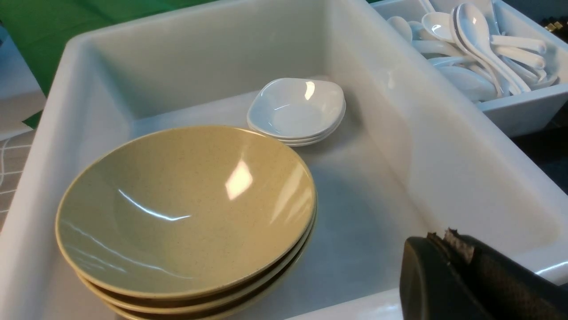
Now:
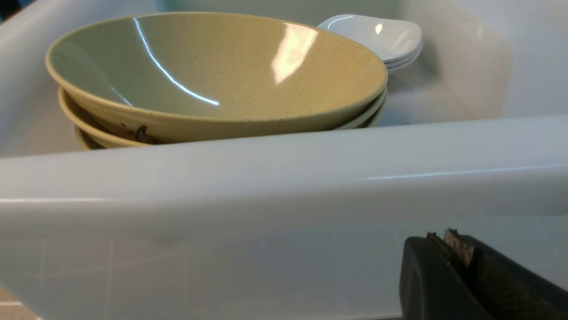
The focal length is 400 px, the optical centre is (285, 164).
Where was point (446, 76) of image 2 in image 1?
[369, 128]
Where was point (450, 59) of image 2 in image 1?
[370, 116]
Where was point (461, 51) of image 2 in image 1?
[376, 113]
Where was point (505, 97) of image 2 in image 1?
[412, 163]
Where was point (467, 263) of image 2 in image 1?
on the gripper
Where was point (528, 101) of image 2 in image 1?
[427, 172]
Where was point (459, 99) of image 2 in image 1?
[382, 151]
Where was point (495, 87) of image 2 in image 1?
[404, 153]
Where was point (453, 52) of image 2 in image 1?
[371, 111]
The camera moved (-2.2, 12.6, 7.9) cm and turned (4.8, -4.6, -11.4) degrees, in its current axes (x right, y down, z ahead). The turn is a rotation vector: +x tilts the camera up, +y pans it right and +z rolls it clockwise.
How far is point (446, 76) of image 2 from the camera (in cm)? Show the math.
Match in image 1: (369, 128)
Lens distortion: small
With the camera's turn undone = (369, 128) rotated by (-4.8, 4.6, 11.4) degrees = (405, 182)
Disparity in y = 182 - 76 = 106 px
Pixels from centre = 182 - 164 = 18 px
Depth = (focal length * move down - pixels from centre * move ahead) / disparity = (400 * 12.6 - 18 * 7.9) / 106 = (5040 - 142.2) / 106 = 4897.8 / 106 = 46.2 cm
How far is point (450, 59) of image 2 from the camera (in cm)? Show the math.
Match in image 1: (370, 116)
Lens distortion: small
With the camera's turn undone = (370, 116) rotated by (-4.8, 4.6, 11.4) degrees = (408, 170)
Disparity in y = 170 - 59 = 111 px
Pixels from centre = 170 - 164 = 6 px
Depth = (focal length * move down - pixels from centre * move ahead) / disparity = (400 * 12.6 - 6 * 7.9) / 111 = (5040 - 47.4) / 111 = 4992.6 / 111 = 45.0 cm
